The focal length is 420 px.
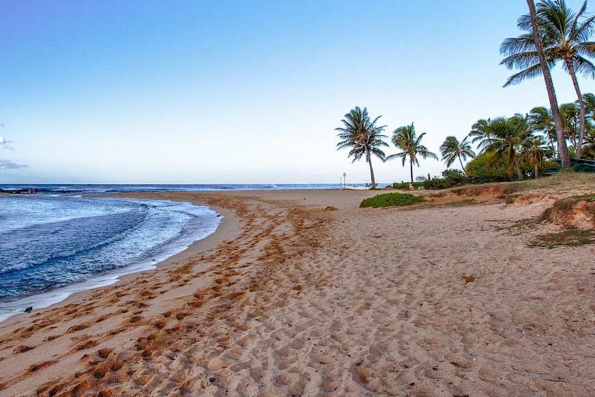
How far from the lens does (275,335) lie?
5421 millimetres

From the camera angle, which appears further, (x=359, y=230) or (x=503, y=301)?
(x=359, y=230)

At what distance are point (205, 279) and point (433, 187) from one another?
3947cm

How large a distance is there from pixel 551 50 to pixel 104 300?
92.4ft

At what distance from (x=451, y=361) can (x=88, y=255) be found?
11289 mm

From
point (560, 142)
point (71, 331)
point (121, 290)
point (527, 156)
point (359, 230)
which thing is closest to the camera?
point (71, 331)

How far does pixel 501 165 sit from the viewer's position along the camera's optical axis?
45.7m

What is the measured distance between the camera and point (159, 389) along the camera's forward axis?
156 inches

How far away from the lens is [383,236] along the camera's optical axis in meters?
13.2

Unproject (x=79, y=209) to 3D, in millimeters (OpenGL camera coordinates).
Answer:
(-18429, -1024, -32291)

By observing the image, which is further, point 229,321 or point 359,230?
point 359,230

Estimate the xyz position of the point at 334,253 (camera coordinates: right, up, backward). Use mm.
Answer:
(765, -1307, -11038)

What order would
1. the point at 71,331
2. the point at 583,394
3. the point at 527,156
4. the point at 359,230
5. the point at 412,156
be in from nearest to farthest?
the point at 583,394
the point at 71,331
the point at 359,230
the point at 527,156
the point at 412,156

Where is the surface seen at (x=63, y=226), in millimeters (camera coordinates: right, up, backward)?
(-12384, -1511, -20191)

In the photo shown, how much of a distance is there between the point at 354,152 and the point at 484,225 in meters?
46.4

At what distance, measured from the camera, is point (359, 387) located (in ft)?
13.5

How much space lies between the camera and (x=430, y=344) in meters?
5.14

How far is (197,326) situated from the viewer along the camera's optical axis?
5.79 m

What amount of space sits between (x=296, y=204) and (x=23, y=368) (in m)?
29.5

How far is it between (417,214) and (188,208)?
22.8 meters

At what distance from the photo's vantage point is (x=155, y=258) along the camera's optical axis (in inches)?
485

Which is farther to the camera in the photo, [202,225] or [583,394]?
[202,225]

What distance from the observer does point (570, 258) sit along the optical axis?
27.5 ft
